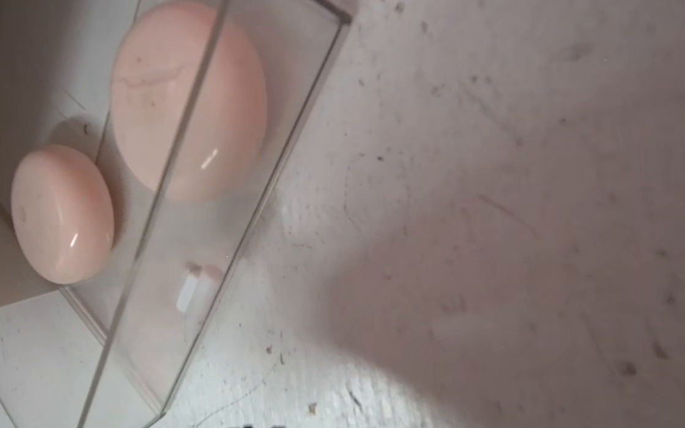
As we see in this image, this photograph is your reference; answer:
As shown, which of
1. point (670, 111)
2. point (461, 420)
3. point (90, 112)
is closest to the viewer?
point (670, 111)

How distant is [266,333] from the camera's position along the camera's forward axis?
0.128 meters

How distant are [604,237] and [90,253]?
0.151 metres

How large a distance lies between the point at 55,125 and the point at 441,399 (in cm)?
16.3

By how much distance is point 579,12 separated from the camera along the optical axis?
8.7cm

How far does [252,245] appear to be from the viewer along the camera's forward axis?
0.125 meters

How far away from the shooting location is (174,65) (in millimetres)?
98

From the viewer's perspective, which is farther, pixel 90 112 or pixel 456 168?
pixel 90 112

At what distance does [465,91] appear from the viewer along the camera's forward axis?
0.096 meters

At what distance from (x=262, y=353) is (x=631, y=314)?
93mm

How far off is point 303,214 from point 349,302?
0.026 metres

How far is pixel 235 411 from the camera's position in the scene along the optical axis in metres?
0.138

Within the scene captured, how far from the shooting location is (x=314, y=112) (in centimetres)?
10.9

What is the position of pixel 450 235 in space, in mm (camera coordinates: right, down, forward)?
(24, 5, 102)

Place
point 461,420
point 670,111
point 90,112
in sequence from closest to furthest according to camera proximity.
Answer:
point 670,111, point 461,420, point 90,112

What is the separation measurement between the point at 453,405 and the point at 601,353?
3.3 centimetres

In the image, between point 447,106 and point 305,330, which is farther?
point 305,330

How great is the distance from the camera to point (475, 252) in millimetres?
100

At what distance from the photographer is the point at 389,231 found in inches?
4.21

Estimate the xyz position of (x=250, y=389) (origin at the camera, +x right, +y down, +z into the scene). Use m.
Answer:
(-0.032, 0.055, 0.134)

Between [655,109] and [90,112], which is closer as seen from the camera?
[655,109]

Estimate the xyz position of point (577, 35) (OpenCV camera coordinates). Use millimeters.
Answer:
(43, -31, 88)
